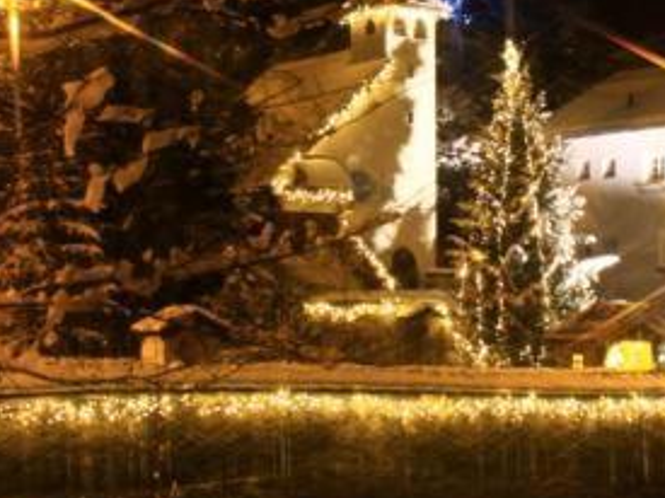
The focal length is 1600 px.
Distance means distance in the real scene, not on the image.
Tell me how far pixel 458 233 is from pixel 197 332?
3578 centimetres

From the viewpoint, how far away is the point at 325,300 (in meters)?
33.1

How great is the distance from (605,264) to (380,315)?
8257 mm

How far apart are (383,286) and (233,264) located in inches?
1227

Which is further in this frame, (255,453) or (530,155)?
(530,155)

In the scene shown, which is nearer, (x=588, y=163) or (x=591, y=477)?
(x=591, y=477)

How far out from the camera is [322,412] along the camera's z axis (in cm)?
2298

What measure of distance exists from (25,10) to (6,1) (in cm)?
54

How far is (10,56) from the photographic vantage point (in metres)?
7.27

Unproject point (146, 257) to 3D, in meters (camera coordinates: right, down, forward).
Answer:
(-0.77, 0.03, 6.80)

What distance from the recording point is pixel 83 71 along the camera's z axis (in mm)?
12167

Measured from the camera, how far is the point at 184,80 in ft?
26.6

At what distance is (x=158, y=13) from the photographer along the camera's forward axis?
676cm

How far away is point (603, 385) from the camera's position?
78.1ft

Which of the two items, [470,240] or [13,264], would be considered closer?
[13,264]

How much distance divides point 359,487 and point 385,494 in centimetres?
43

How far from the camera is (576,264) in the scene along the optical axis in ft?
130

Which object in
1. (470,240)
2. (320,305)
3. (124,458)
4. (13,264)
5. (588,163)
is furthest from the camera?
(588,163)

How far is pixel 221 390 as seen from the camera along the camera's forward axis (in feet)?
68.3

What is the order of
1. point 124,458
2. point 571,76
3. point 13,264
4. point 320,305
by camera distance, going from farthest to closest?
point 571,76
point 320,305
point 124,458
point 13,264

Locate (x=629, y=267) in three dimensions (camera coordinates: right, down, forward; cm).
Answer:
(840, 52, 4488)

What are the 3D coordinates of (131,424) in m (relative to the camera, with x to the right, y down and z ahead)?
(-2.59, 2.27, 21.31)

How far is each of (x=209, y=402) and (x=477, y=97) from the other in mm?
34926
